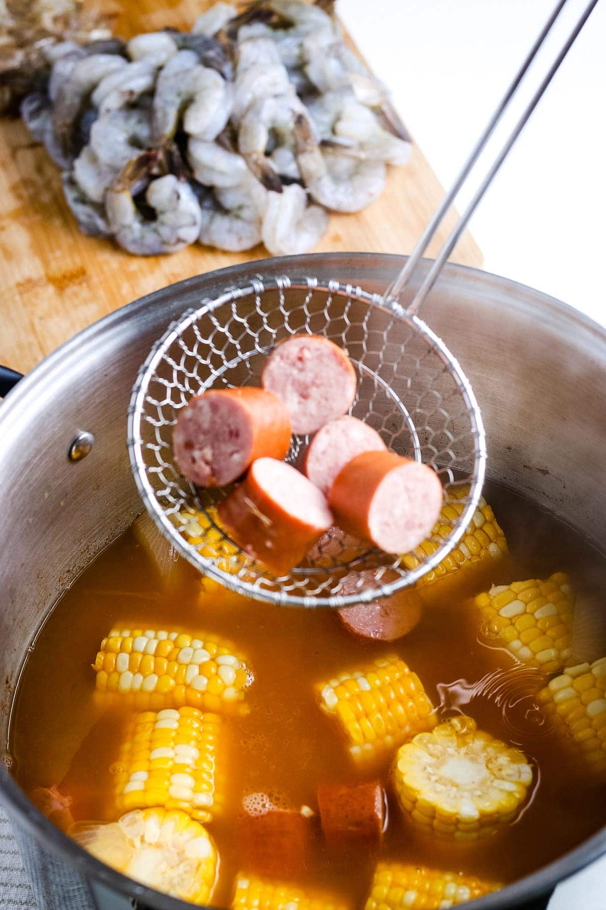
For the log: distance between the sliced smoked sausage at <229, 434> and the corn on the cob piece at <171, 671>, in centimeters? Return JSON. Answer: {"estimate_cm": 11.4}
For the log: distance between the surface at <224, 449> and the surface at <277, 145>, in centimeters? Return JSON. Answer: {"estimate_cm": 24.3}
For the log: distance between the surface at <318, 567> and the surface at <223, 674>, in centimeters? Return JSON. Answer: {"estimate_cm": 5.7}
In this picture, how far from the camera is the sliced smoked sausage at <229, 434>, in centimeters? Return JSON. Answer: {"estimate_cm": 41.6}
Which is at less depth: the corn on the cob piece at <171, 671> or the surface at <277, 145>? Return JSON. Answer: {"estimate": "corn on the cob piece at <171, 671>"}
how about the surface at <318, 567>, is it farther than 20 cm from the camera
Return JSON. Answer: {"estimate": true}
